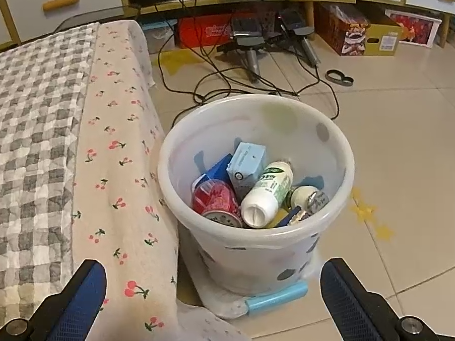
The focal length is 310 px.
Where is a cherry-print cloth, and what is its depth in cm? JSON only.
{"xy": [146, 338], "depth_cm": 18.4}
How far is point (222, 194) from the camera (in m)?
0.32
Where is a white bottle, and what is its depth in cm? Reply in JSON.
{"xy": [261, 204], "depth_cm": 30.5}
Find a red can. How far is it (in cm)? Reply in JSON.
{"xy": [213, 197], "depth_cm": 33.2}
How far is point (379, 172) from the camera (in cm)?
65.6
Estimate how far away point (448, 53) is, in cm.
107.0
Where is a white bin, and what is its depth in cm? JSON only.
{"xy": [247, 261], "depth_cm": 28.3}
